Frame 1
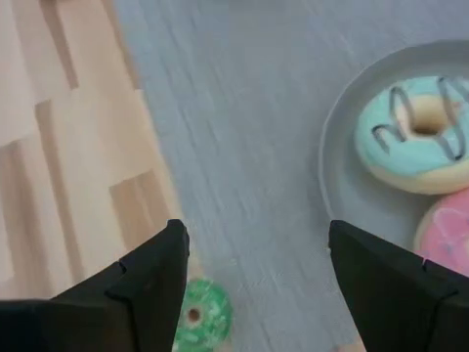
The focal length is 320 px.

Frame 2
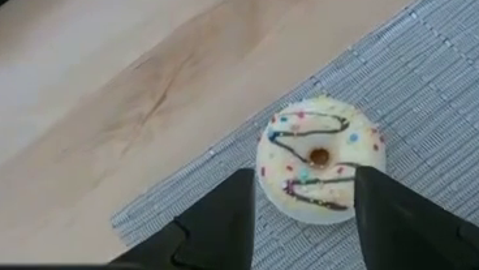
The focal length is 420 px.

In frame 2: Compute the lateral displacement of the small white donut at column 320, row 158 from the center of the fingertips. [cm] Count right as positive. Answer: +0.8
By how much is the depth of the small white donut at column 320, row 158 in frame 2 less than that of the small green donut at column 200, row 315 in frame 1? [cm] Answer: 3.9
